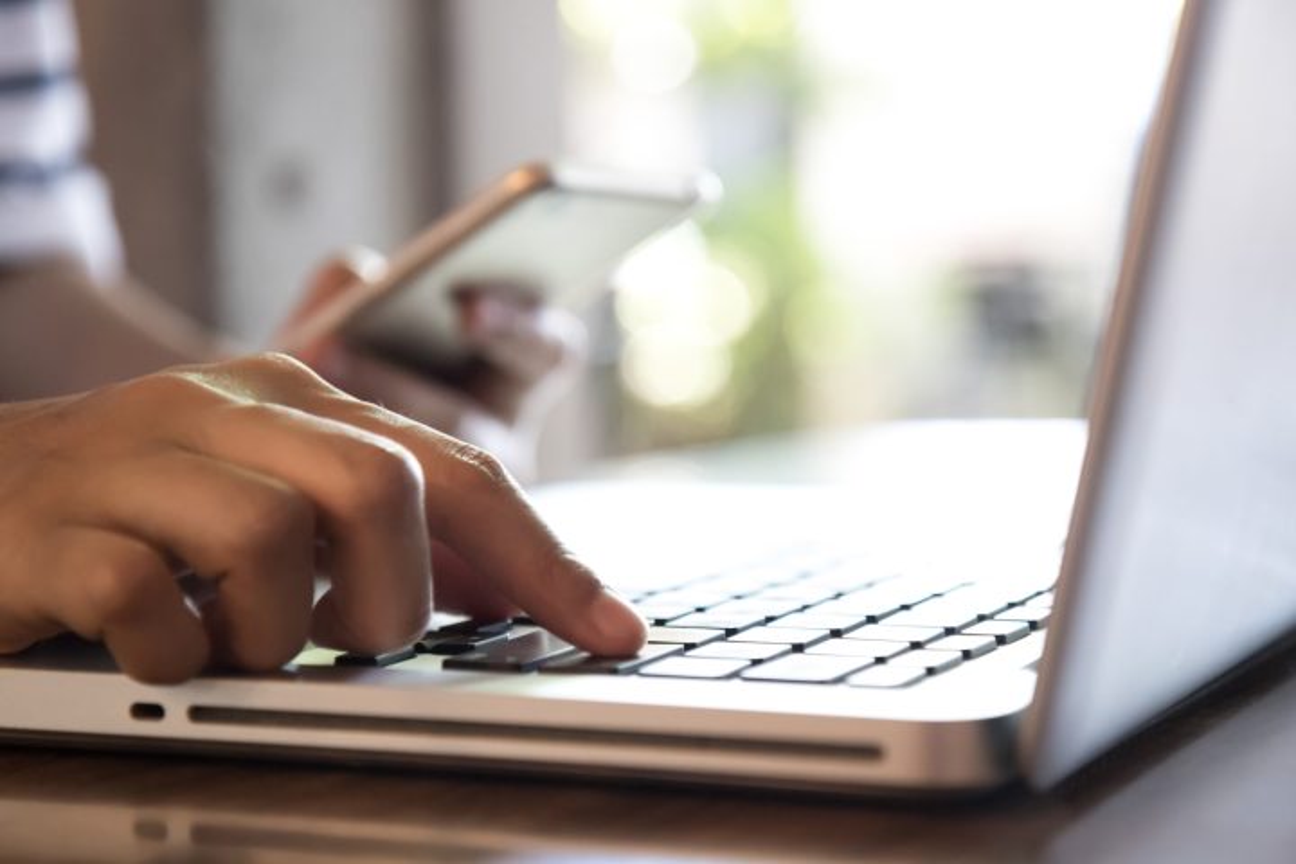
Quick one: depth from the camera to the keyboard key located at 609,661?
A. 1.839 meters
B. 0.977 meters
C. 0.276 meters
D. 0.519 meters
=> D
